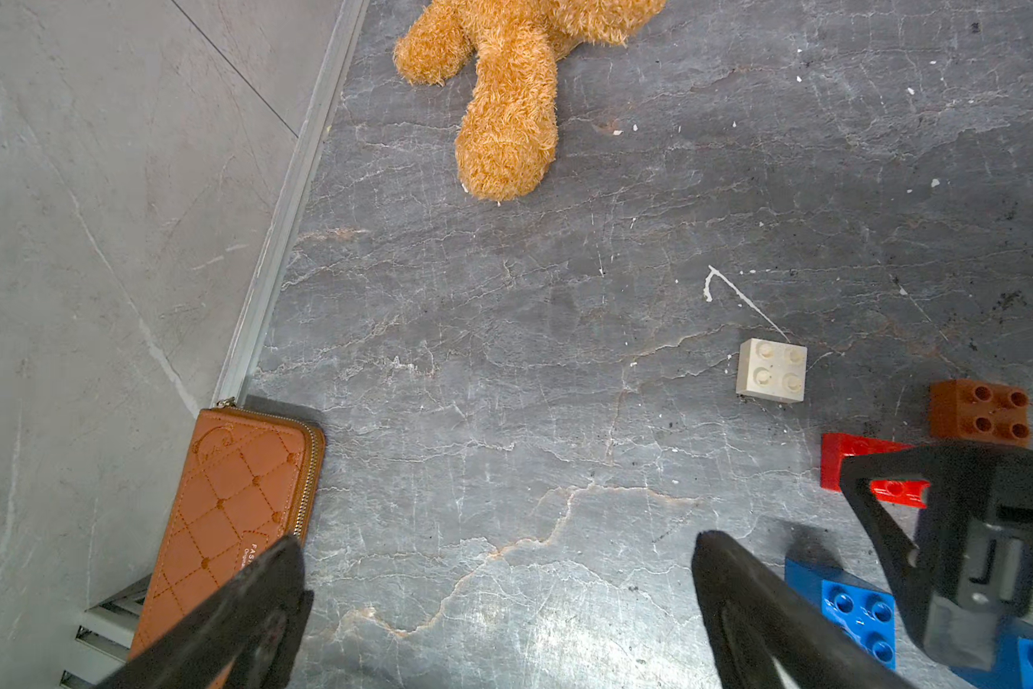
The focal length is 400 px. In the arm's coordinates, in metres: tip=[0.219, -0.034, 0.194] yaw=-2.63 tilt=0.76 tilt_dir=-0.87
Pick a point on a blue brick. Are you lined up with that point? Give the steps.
Blue brick: at (856, 604)
Going straight down, the gripper lands at: (550, 495)
Gap right in the image ≈ 0.152 m
Gap up in the image ≈ -0.043 m
Image right, in the arm's axes = (cos(yaw), sin(yaw)) = (cos(-2.63), sin(-2.63)) = (-0.872, -0.490)
Image up, in the arm's axes = (-sin(yaw), cos(yaw)) = (0.490, -0.872)
Move = gap right · image right + gap up · image up = 0.152 · (-0.872, -0.490) + (-0.043) · (0.490, -0.872) = (-0.154, -0.037) m
Target = tip + move = (0.219, -0.034) + (-0.154, -0.037) = (0.065, -0.071) m
Length of the move = √((-0.154)² + (-0.037)²) = 0.158 m
Lined up (within 0.02 m)? 0.158 ≥ 0.02, so no
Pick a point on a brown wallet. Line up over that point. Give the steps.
Brown wallet: at (253, 462)
Going straight down, the gripper lands at: (550, 495)
Gap right in the image ≈ -0.209 m
Gap up in the image ≈ 0.021 m
Image right, in the arm's axes = (cos(yaw), sin(yaw)) = (cos(-2.63), sin(-2.63)) = (-0.872, -0.490)
Image up, in the arm's axes = (-sin(yaw), cos(yaw)) = (0.490, -0.872)
Move = gap right · image right + gap up · image up = -0.209 · (-0.872, -0.490) + 0.021 · (0.490, -0.872) = (0.193, 0.084) m
Target = tip + move = (0.219, -0.034) + (0.193, 0.084) = (0.412, 0.050) m
Length of the move = √(0.193² + 0.084²) = 0.210 m
Lined up before moving (within 0.02 m)? 0.210 ≥ 0.02, so no
